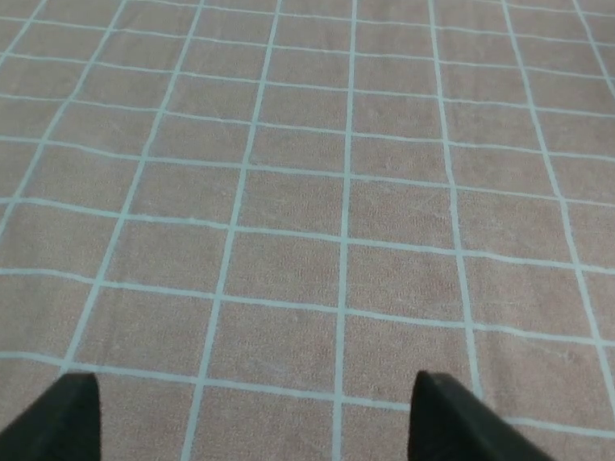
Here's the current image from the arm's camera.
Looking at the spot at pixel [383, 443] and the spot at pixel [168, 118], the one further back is the spot at pixel [168, 118].
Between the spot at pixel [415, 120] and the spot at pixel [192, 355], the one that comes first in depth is the spot at pixel [192, 355].
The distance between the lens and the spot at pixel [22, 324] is 255 millimeters.
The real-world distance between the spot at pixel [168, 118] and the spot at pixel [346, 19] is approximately 155 millimeters.
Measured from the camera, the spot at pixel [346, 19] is 459 millimeters away.
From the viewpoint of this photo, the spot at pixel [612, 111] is 407 millimeters away.
